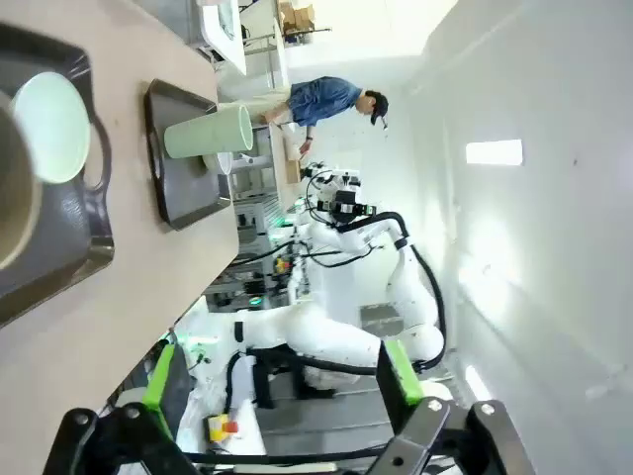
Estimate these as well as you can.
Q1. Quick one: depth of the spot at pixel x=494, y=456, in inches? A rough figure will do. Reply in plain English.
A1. From the lens, the spot at pixel x=494, y=456 is about 3 inches away.

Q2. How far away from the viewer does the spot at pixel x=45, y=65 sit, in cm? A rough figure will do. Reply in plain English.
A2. The camera is separated from the spot at pixel x=45, y=65 by 30 centimeters.

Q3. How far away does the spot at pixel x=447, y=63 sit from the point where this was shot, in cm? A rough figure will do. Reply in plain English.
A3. Looking through the camera, the spot at pixel x=447, y=63 is about 342 centimeters away.

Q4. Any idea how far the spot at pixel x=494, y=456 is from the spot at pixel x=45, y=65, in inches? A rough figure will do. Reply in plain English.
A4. Going straight from the spot at pixel x=494, y=456 to the spot at pixel x=45, y=65 covers 20 inches.

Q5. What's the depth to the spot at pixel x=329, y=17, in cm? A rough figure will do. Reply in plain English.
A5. In camera coordinates, the spot at pixel x=329, y=17 has a depth of 357 centimeters.

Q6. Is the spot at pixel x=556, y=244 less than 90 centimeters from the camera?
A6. no

